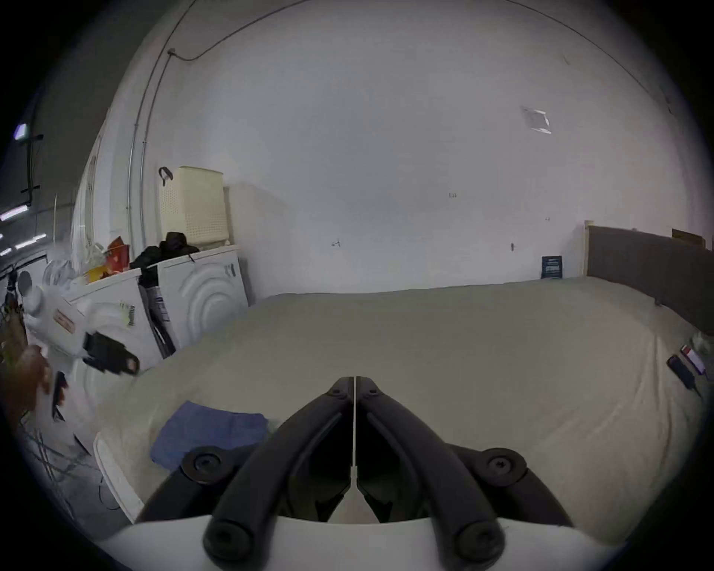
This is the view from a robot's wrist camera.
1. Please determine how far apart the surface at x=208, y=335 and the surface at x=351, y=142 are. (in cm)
about 114.0cm
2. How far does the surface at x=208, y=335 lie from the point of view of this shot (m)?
about 0.694m
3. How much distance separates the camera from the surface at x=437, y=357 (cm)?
about 46.2cm
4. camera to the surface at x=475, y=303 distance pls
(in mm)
about 741mm
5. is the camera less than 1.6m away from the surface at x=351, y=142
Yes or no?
yes
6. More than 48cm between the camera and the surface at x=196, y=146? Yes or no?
yes
